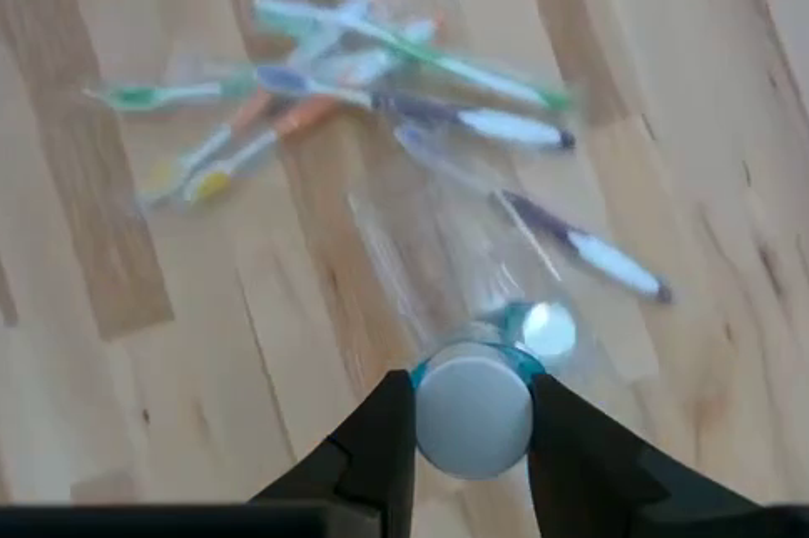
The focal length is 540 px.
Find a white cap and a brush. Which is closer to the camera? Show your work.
White cap: at (475, 403), depth: about 9.6 cm
Brush: at (594, 251), depth: about 31.1 cm
Depths: 9.6 < 31.1
Closer to the camera: white cap
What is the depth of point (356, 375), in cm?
31.8
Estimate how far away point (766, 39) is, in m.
0.323
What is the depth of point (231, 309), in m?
0.320
